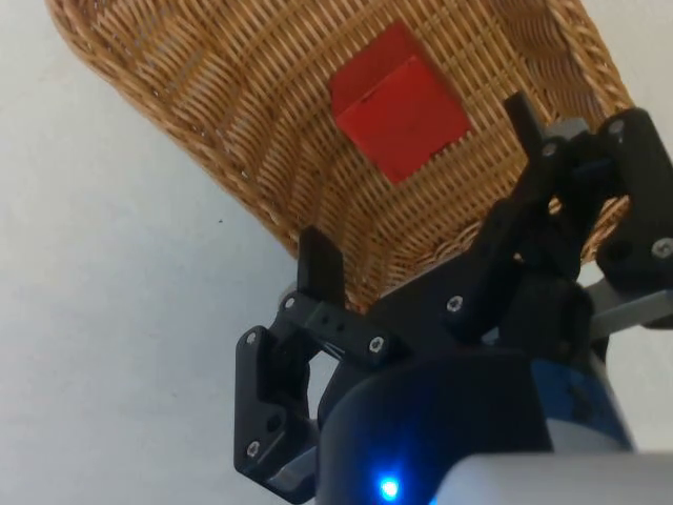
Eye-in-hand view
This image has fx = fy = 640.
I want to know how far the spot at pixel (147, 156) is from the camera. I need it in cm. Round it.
About 39 cm.
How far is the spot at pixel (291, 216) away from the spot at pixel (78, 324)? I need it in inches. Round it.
About 8 in.
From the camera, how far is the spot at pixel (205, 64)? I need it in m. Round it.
About 0.33 m.
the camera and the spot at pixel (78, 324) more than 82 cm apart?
Nope.
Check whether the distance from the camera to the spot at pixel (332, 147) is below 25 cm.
Nope.
